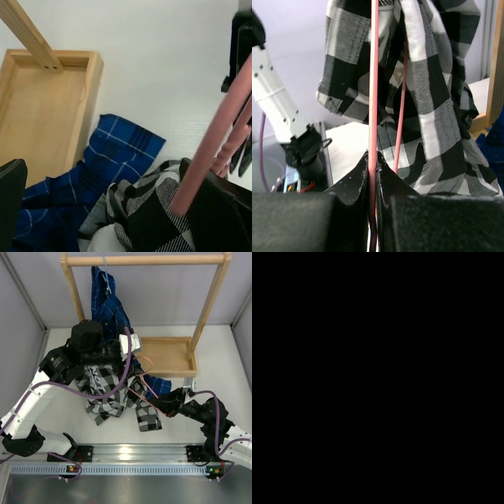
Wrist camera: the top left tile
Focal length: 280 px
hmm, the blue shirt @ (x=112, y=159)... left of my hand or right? Right, judging by the image.
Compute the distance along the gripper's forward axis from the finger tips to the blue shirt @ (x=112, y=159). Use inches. Looks like 9.2 inches.
